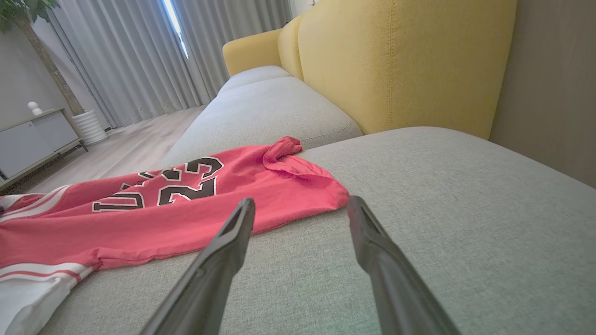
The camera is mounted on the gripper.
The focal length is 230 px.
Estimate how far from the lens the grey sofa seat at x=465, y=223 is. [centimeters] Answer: Somewhere near 19.8 centimeters.
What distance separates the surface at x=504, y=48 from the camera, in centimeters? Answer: Estimated at 46.1 centimeters.
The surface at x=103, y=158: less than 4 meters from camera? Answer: yes
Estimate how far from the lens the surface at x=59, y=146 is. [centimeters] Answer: About 210.4 centimeters.
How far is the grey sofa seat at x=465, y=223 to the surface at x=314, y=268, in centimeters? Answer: Best guess: 13.8 centimeters.
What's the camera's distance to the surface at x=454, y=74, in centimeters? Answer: Somewhere near 47.1 centimeters.
